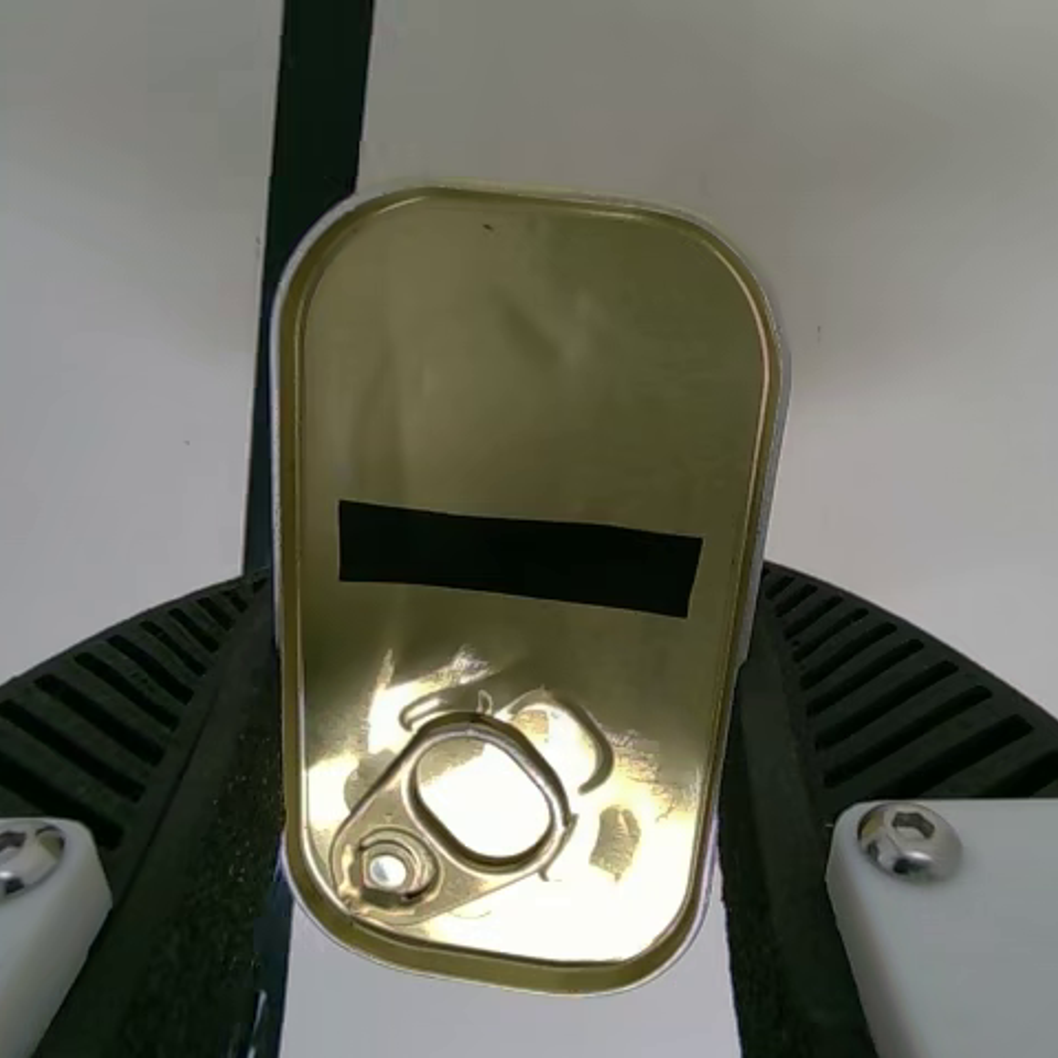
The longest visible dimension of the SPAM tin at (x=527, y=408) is 9.3cm.
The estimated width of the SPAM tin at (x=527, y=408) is 5.4cm.
